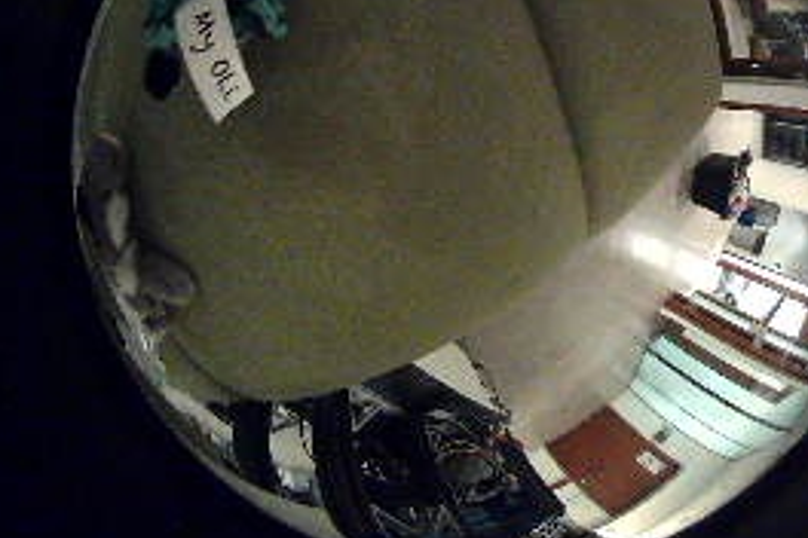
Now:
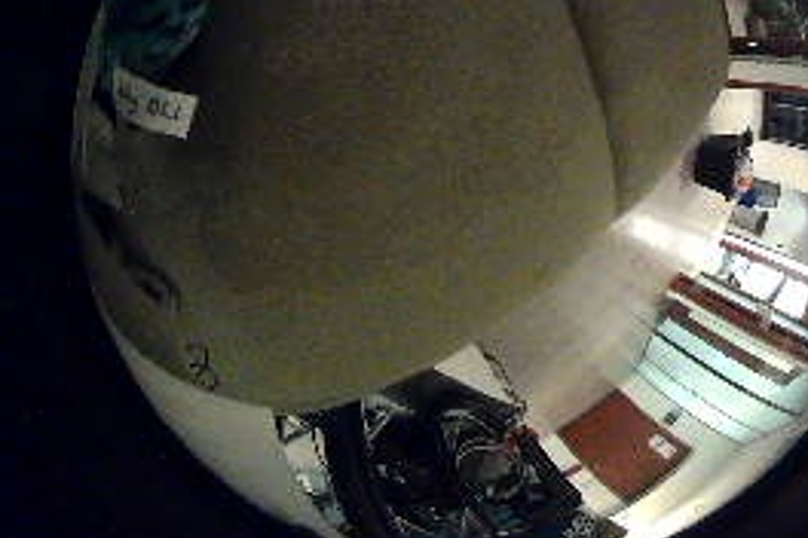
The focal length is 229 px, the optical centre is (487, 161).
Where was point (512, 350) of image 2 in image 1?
[502, 360]
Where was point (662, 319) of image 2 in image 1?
[656, 337]
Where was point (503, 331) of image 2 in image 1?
[491, 341]
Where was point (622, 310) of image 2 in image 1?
[616, 327]
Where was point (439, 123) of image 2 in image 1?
[428, 139]
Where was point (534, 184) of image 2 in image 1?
[512, 195]
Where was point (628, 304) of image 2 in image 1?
[623, 321]
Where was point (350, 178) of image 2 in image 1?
[352, 181]
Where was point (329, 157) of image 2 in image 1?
[335, 162]
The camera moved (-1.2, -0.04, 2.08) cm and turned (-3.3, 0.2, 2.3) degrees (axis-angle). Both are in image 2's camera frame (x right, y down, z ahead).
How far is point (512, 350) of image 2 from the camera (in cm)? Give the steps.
In image 1: (502, 360)
Lens distortion: too large to triangulate
Depth by eye ≈ 92.1 cm
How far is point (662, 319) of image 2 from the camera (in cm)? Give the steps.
In image 1: (656, 337)
Lens distortion: too large to triangulate
Depth by eye ≈ 219.7 cm
